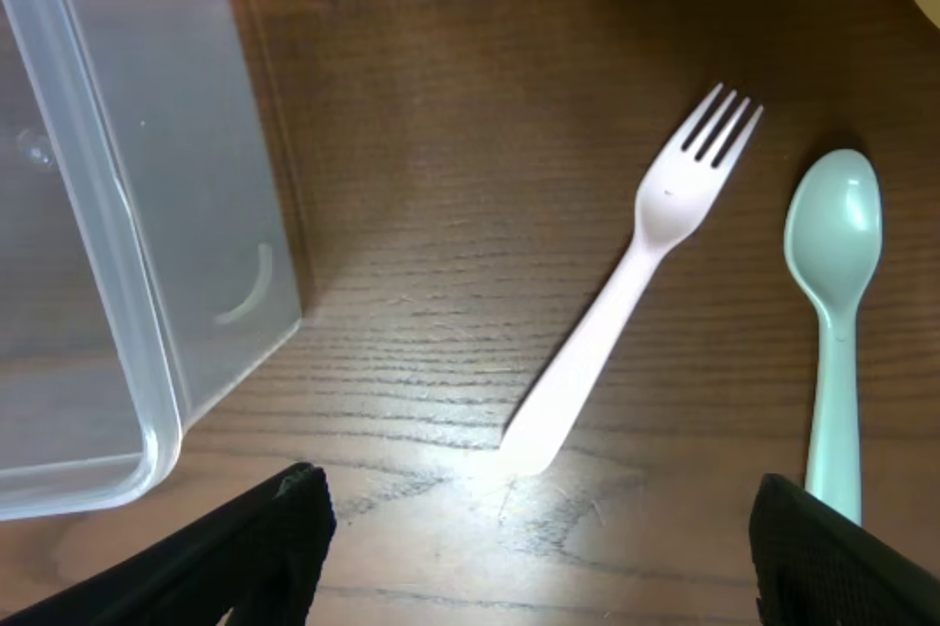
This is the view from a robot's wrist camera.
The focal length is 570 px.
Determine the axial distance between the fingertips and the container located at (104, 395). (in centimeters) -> Approximately 12.6 centimeters
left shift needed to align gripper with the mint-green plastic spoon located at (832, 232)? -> Nope
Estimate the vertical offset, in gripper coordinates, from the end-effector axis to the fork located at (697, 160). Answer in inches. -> 1.4 inches up
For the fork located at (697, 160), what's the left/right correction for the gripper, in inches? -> 2.2 inches to the right
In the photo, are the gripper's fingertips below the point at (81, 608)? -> Nope
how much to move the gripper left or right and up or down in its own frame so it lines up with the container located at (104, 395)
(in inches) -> 7.1 inches to the left; 2.4 inches down
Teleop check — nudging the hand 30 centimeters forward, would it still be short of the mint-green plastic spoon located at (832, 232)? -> Nope
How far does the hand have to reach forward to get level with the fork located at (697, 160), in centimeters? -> Approximately 12.9 centimeters
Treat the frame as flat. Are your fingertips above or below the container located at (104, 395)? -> Below
